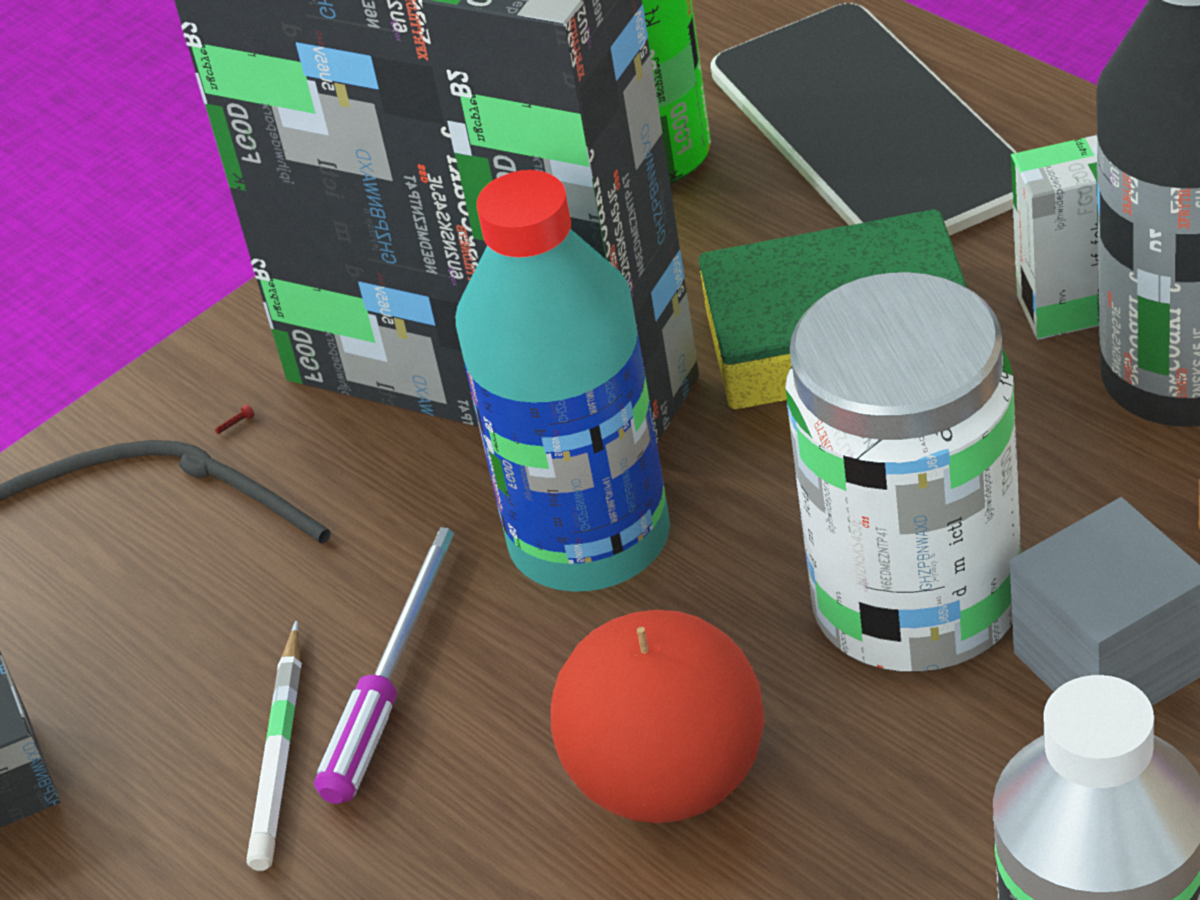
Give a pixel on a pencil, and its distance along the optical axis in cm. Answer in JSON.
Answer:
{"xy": [275, 756], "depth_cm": 95.4}

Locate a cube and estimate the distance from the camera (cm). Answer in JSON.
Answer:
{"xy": [1108, 604], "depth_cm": 89.9}

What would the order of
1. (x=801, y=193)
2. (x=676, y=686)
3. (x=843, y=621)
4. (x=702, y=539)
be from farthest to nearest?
(x=801, y=193), (x=702, y=539), (x=843, y=621), (x=676, y=686)

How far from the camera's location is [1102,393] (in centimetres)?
103.8

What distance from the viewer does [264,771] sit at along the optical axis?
3.117 ft

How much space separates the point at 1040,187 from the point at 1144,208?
69 mm

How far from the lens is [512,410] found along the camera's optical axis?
94.3 cm

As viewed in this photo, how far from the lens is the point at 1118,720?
758 mm

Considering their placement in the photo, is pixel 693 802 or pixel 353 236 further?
pixel 353 236

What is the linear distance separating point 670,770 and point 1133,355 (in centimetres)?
25.6

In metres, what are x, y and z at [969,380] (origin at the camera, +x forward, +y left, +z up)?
(0.868, -0.117, 0.022)

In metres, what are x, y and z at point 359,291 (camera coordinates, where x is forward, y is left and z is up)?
(1.047, 0.092, 0.061)

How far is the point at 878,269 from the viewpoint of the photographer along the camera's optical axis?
106.1 centimetres

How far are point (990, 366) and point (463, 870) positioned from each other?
243 mm

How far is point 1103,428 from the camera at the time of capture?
1025 millimetres

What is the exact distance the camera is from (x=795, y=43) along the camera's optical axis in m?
1.212

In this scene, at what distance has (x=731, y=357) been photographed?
1039mm

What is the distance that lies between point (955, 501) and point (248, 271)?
138.9 cm

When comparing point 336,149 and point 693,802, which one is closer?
point 693,802
